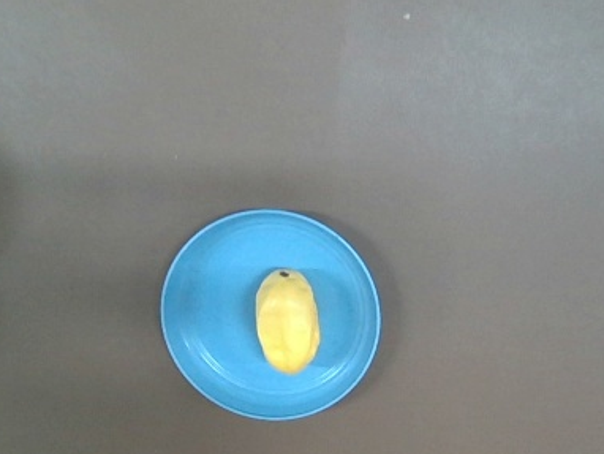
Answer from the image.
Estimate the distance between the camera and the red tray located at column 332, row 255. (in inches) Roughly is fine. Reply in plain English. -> I don't see the red tray anywhere in the frame.
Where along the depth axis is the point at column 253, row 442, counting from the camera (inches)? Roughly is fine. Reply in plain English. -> Depth: 23 inches.
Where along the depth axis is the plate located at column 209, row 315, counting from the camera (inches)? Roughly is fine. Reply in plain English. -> It's 22 inches away.
